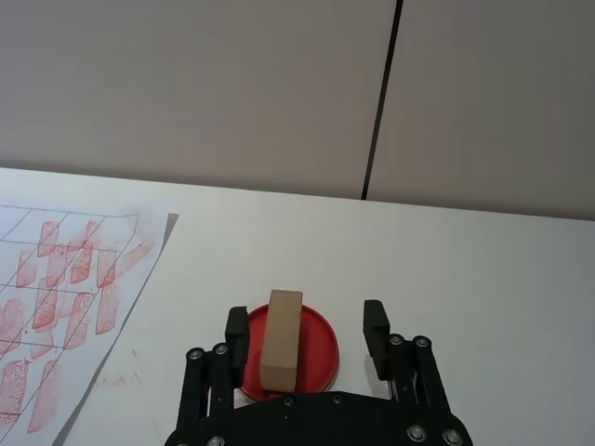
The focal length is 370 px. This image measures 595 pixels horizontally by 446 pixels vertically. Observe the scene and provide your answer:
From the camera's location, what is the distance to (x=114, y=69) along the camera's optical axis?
278 mm

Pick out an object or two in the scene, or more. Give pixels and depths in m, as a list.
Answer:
- red dish [322,327]: 0.237 m

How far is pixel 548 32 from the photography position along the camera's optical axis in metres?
0.23

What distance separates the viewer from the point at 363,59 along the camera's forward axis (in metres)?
0.25

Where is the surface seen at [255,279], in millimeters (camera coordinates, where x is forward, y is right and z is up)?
(272, -30, -42)

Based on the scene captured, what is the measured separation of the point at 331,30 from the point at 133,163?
214 millimetres

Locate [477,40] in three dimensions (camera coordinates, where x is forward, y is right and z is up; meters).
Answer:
(0.233, 0.117, 0.118)

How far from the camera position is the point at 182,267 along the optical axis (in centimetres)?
27.7

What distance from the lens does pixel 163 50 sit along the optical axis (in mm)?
264

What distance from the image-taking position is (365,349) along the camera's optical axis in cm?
23.6

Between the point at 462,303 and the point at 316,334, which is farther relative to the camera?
the point at 462,303

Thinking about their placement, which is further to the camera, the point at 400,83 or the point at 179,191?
the point at 179,191

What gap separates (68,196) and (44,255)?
6.9 centimetres

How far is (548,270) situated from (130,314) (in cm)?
31.1

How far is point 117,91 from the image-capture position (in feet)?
0.95

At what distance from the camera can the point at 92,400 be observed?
0.21 m

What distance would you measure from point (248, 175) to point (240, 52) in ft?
0.36

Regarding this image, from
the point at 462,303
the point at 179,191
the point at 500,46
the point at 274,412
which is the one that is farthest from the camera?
the point at 179,191
